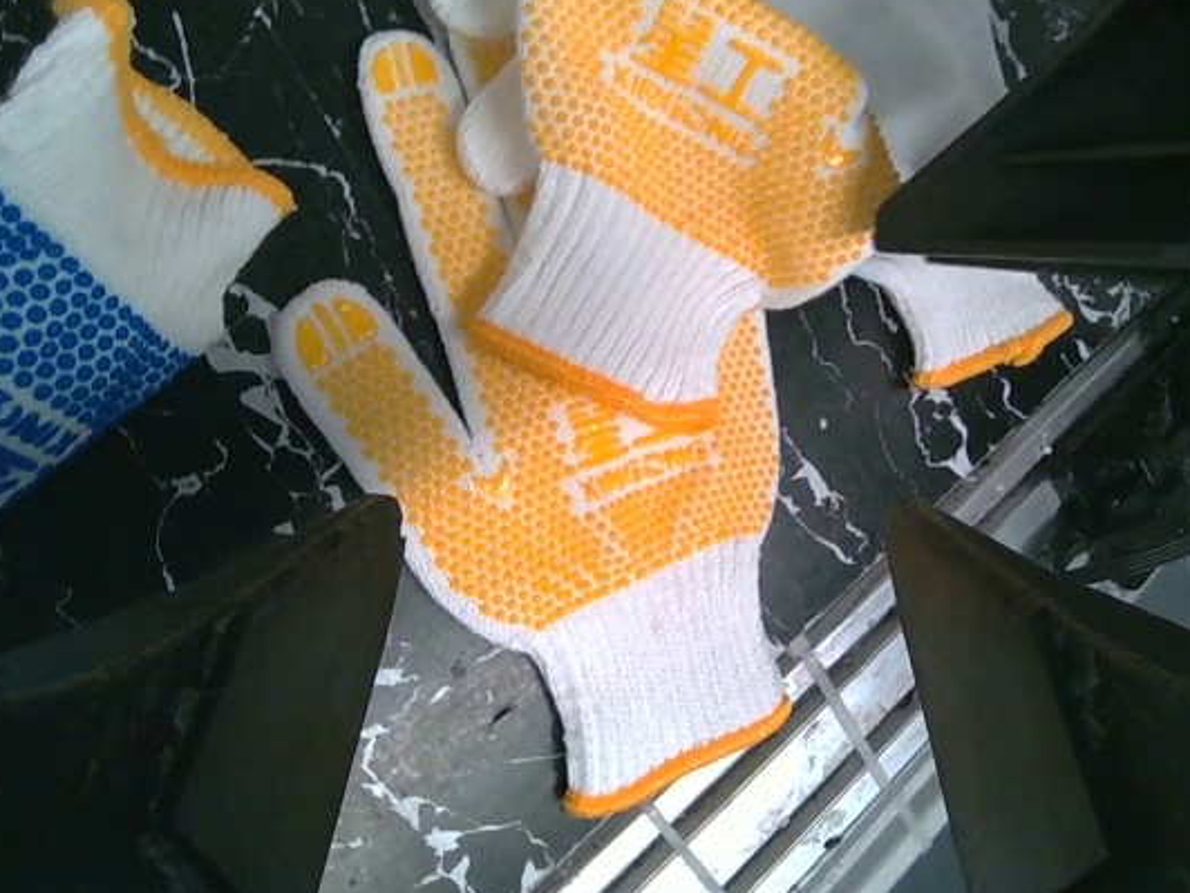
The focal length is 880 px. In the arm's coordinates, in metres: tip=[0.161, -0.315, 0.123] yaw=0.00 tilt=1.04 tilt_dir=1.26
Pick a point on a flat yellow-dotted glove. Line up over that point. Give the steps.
Flat yellow-dotted glove: at (555, 513)
Going straight down, the gripper lands at: (467, 506)
Offset right in the picture ≈ 0.025 m
Offset up in the picture ≈ -0.002 m
Picture right, in the arm's axes = (cos(yaw), sin(yaw)) = (cos(0.00), sin(0.00)) = (1.000, 0.000)
Picture up, in the arm's axes = (-sin(yaw), cos(yaw)) = (0.000, 1.000)
Move = offset right × picture right + offset up × picture up = 0.025 × (1.000, 0.000) + (-0.002) × (0.000, 1.000) = (0.025, -0.002) m
Target = tip + move = (0.161, -0.315) + (0.025, -0.002) = (0.186, -0.317) m
Length of the move = √(0.025² + (-0.002)²) = 0.025 m
Already lined up (within 0.02 m)? 0.025 ≥ 0.02, so no
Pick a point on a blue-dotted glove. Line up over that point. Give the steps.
Blue-dotted glove: at (61, 312)
Going straight down, the gripper lands at: (467, 506)
Offset right in the picture ≈ -0.094 m
Offset up in the picture ≈ 0.039 m
Picture right, in the arm's axes = (cos(yaw), sin(yaw)) = (cos(0.00), sin(0.00)) = (1.000, 0.000)
Picture up, in the arm's axes = (-sin(yaw), cos(yaw)) = (0.000, 1.000)
Move = offset right × picture right + offset up × picture up = -0.094 × (1.000, 0.000) + 0.039 × (0.000, 1.000) = (-0.094, 0.039) m
Target = tip + move = (0.161, -0.315) + (-0.094, 0.039) = (0.067, -0.276) m
Length of the move = √((-0.094)² + 0.039²) = 0.102 m
Already lined up (within 0.02 m)? 0.102 ≥ 0.02, so no
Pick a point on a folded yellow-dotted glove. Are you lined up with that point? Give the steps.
Folded yellow-dotted glove: at (665, 133)
Going straight down, the gripper lands at: (467, 506)
Offset right in the picture ≈ 0.046 m
Offset up in the picture ≈ 0.106 m
Picture right, in the arm's axes = (cos(yaw), sin(yaw)) = (cos(0.00), sin(0.00)) = (1.000, 0.000)
Picture up, in the arm's axes = (-sin(yaw), cos(yaw)) = (0.000, 1.000)
Move = offset right × picture right + offset up × picture up = 0.046 × (1.000, 0.000) + 0.106 × (0.000, 1.000) = (0.046, 0.106) m
Target = tip + move = (0.161, -0.315) + (0.046, 0.106) = (0.207, -0.209) m
Length of the move = √(0.046² + 0.106²) = 0.116 m
Lined up (within 0.02 m)? 0.116 ≥ 0.02, so no
